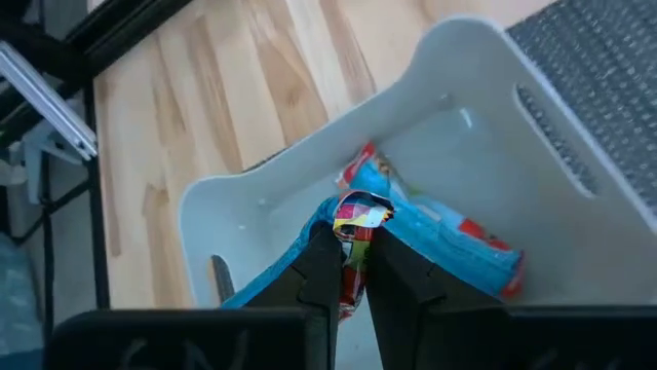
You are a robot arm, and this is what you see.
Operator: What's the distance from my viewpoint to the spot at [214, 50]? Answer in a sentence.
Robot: The spot at [214, 50] has a depth from the camera of 33.6 centimetres.
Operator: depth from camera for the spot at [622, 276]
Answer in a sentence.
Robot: In camera coordinates, the spot at [622, 276] has a depth of 16.8 centimetres.
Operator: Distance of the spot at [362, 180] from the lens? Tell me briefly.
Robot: The camera depth at the spot at [362, 180] is 21.8 centimetres.
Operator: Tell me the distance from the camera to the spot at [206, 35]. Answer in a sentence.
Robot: The distance between the lens and the spot at [206, 35] is 34.6 centimetres.
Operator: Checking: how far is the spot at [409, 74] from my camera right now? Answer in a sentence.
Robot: The distance from the camera to the spot at [409, 74] is 17.9 centimetres.
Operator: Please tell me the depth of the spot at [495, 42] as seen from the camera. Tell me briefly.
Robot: The depth of the spot at [495, 42] is 14.3 centimetres.
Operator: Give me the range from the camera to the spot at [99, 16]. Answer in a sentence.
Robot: Looking through the camera, the spot at [99, 16] is about 40.6 centimetres away.
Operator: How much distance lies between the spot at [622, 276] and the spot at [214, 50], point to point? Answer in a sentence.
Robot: The direct distance between the spot at [622, 276] and the spot at [214, 50] works out to 36.2 centimetres.
